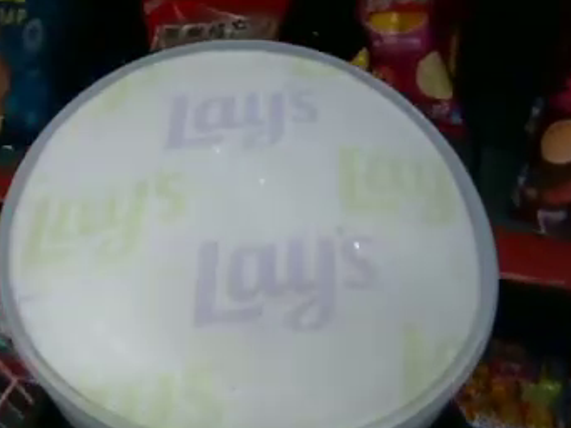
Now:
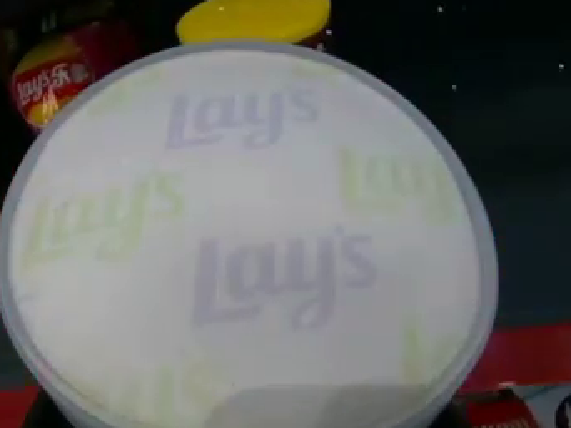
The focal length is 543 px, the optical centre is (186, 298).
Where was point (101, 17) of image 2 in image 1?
out of view
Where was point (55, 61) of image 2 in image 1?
out of view
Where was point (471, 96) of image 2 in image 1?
out of view
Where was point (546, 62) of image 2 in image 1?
out of view
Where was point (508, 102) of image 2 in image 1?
out of view
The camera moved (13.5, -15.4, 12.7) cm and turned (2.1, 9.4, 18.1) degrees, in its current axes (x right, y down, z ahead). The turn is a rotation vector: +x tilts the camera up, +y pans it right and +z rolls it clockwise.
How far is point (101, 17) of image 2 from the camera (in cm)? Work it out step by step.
In image 1: out of view, so can't triangulate
Depth ≈ 45.5 cm
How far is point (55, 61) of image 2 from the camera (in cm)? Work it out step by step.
In image 1: out of view, so can't triangulate
Depth ≈ 44.8 cm
